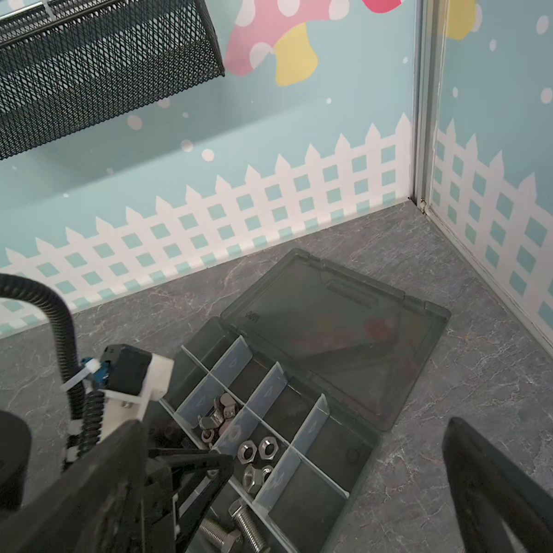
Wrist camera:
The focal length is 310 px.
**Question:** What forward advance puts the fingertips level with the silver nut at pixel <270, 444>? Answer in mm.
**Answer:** 192

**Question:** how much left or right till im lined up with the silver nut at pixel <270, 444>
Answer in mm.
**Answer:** left: 28

